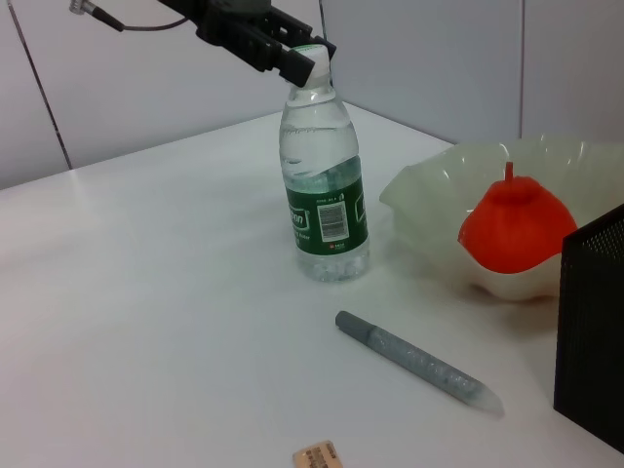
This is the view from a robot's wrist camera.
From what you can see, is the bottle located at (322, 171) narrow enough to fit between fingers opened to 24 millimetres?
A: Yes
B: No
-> B
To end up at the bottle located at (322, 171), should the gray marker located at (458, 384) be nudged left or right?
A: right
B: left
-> B
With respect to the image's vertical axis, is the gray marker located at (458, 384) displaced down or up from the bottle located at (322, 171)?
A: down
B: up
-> A
